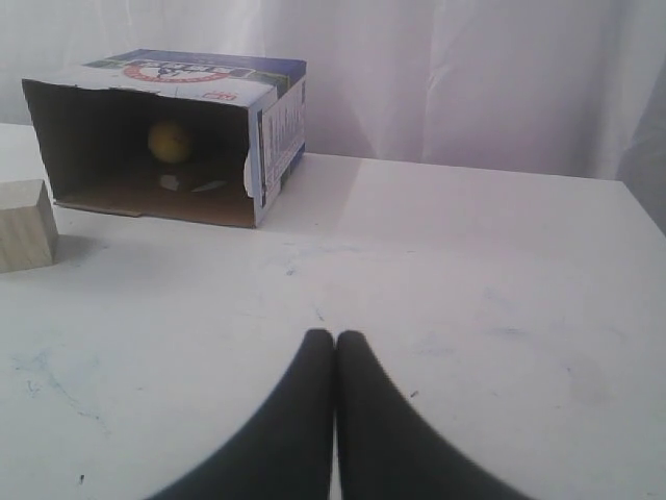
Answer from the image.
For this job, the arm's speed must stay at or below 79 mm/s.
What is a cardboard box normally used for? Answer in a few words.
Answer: storing or carrying things
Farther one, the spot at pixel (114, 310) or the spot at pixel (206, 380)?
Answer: The spot at pixel (114, 310).
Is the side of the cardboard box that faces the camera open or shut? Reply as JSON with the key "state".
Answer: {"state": "open"}
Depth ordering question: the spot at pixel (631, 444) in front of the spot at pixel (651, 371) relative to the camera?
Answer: Yes.
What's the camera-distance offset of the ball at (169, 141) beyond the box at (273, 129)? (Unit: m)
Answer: Approx. 0.117 m.
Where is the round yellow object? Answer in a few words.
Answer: inside the cardboard box
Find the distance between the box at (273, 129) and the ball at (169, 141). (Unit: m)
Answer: Approx. 0.190 m.
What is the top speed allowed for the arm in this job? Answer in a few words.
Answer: 79 mm/s
